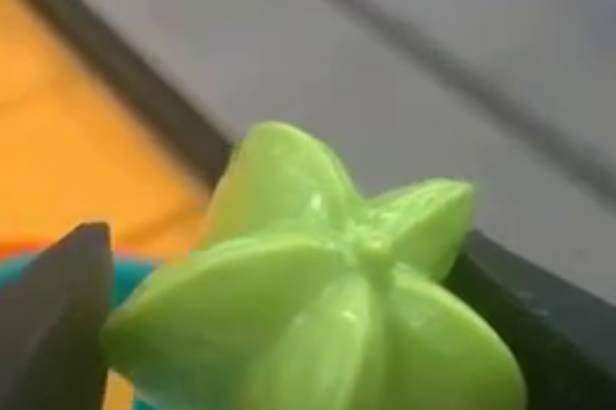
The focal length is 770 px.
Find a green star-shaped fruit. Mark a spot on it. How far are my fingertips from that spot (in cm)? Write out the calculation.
Where the fingertips would meet: pixel (277, 277), depth ~ 10.9 cm
Green star-shaped fruit: pixel (293, 338), depth ~ 8.4 cm
Ahead = object depth - fingertip depth = 8.4 - 10.9 = -2.5 cm
Right of the fingertips ~ -0.1 cm
Down from the fingertips ~ 0.3 cm
Total distance = sqrt(ahead**2 + right**2 + down**2) = sqrt((-2.5)**2 + (-0.1)**2 + 0.3**2) = 2.5 cm
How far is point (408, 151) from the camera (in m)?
1.638
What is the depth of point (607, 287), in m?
1.453
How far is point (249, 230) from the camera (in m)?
0.099
